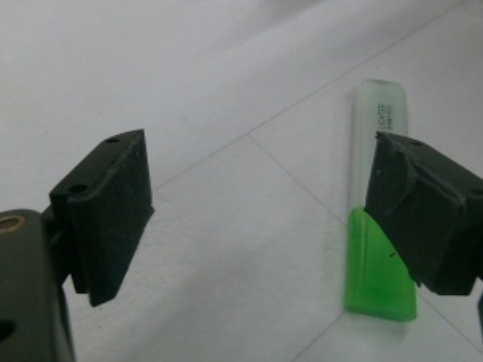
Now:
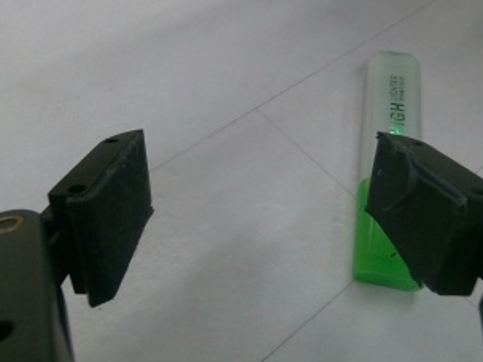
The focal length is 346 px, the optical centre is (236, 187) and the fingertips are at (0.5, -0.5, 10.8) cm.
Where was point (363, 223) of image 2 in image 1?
[353, 252]
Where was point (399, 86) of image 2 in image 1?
[387, 115]
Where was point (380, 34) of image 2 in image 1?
[367, 61]
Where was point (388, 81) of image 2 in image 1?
[376, 110]
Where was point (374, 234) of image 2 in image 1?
[365, 264]
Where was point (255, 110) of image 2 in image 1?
[245, 136]
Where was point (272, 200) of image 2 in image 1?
[263, 228]
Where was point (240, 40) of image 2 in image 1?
[230, 65]
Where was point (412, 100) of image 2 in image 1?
[399, 129]
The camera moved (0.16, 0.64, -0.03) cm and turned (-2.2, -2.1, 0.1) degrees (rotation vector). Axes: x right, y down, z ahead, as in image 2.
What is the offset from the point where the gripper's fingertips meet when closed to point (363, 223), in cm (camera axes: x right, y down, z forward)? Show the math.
Same point in image 1: (353, 252)
Lens distortion: small
Corrected for the turn = (353, 252) rotated by (2.2, 2.1, -0.1) degrees = (367, 239)
Shift in y = 239 - 223 = 16 px
Pixels from centre = 239 - 187 = 52 px
Depth = (focal length * move down - pixels from centre * move ahead) / shift = (346 * 0.64 - 52 * (-0.03)) / 16 = (221.44 - (-1.56)) / 16 = 223 / 16 = 13.9 cm
Right of the camera = (x - centre x) * depth / focal length = (363 - 236) * 13.9 / 346 = 5.1 cm
Down from the camera = (y - centre y) * depth / focal length = (223 - 187) * 13.9 / 346 = 1.4 cm
Offset = (right, down, depth) - fingertips = (5.1, 1.4, 13.9) - (0.5, -0.5, 10.8) = (4.6, 1.9, 3.1) cm
Between the fingers? no
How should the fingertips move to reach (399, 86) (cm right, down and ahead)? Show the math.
Same point in image 1: (387, 115)
Lens distortion: small
Corrected for the turn = (387, 115) rotated by (2.2, 2.1, -0.1) degrees = (404, 99)
Shift in y = 99 - 86 = 13 px
Pixels from centre = 99 - 187 = -88 px
Depth = (focal length * move down - pixels from centre * move ahead) / shift = (346 * 0.64 - (-88) * (-0.03)) / 13 = (221.44 - 2.64) / 13 = 218.8 / 13 = 16.8 cm
Right of the camera = (x - centre x) * depth / focal length = (399 - 236) * 16.8 / 346 = 7.9 cm
Down from the camera = (y - centre y) * depth / focal length = (86 - 187) * 16.8 / 346 = -4.9 cm
Offset = (right, down, depth) - fingertips = (7.9, -4.9, 16.8) - (0.5, -0.5, 10.8) = (7.4, -4.4, 6.0) cm
Between the fingers? no
